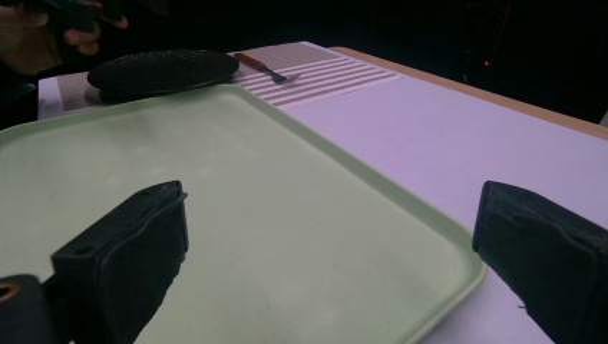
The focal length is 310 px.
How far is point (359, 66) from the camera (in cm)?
54.5
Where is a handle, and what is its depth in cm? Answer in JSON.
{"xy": [251, 65], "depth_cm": 52.7}
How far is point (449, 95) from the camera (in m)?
0.44
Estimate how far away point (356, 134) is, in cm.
33.4
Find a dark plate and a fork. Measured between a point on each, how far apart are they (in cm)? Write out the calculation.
Dark plate: at (164, 72), depth ≈ 45.3 cm
Fork: at (281, 79), depth ≈ 47.1 cm
Gap in the image plane ≈ 17.0 cm
Depth gap = 47.1 - 45.3 = 1.8 cm
Total distance = √(gap in the image plane² + depth gap²) = √(17.0² + 1.8²) = 17.1 cm
